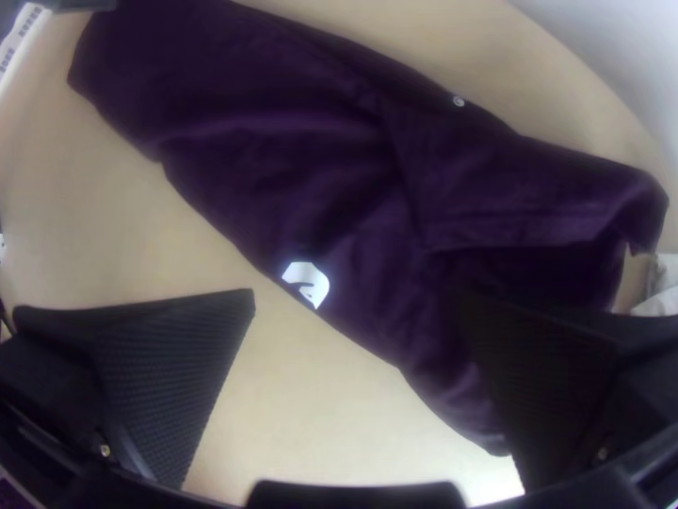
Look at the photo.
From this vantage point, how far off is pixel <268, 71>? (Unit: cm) 21.6 cm
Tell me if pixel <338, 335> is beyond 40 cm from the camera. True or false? false
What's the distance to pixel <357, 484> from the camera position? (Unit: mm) 251 mm
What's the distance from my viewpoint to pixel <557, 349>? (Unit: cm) 5.5 cm
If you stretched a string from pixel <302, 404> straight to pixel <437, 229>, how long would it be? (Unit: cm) 18.0 cm
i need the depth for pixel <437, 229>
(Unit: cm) 19.0 cm
